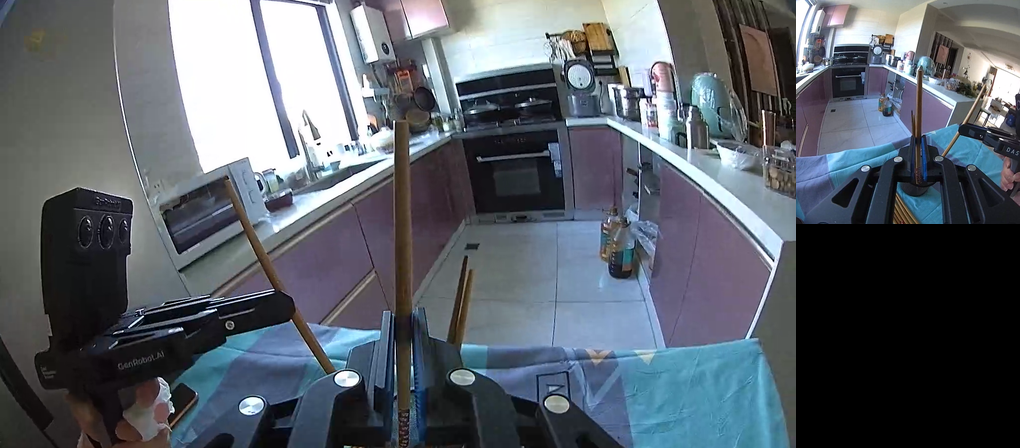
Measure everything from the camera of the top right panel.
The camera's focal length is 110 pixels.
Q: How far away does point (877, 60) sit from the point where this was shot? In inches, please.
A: 83.4
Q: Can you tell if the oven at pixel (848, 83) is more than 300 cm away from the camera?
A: No
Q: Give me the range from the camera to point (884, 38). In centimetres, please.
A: 218.9
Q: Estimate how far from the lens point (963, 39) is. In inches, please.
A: 115.8
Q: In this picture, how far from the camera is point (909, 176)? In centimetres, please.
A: 6.5
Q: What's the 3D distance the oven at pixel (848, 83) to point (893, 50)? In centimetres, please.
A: 138.8
